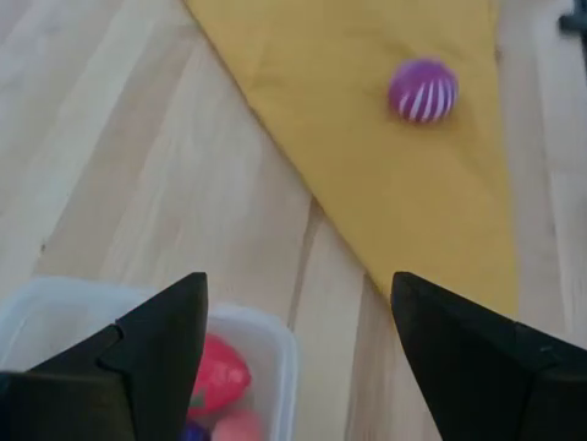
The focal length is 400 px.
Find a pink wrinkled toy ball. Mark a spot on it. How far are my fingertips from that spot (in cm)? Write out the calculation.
Where the fingertips would meet: pixel (303, 293), depth ≈ 11.0 cm
Pink wrinkled toy ball: pixel (423, 86), depth ≈ 31.2 cm
Ahead = object depth − fingertip depth = 31.2 − 11.0 = 20.2 cm
Right of the fingertips ≈ 11.4 cm
Down from the fingertips ≈ -12.8 cm
Total distance = √(ahead² + right² + down²) = √(20.2² + 11.4² + (-12.8)²) = 26.5 cm
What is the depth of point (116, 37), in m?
0.391
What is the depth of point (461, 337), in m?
0.075
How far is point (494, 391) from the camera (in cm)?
6.7
